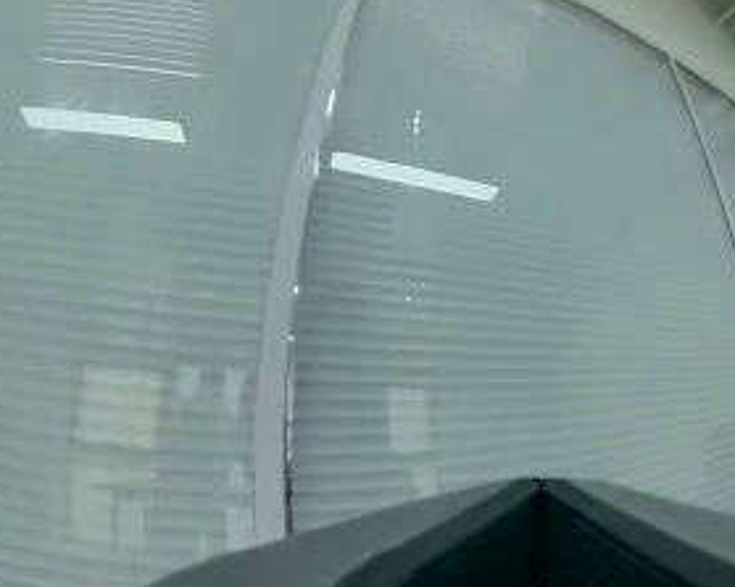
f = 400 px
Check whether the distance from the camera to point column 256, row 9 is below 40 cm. No.
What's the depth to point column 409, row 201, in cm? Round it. ~59 cm.
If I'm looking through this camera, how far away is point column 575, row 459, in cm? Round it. ~49 cm.
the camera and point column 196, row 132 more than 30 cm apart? Yes.
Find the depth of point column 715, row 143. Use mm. ~830 mm.
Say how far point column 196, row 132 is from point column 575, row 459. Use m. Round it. ~0.71 m.
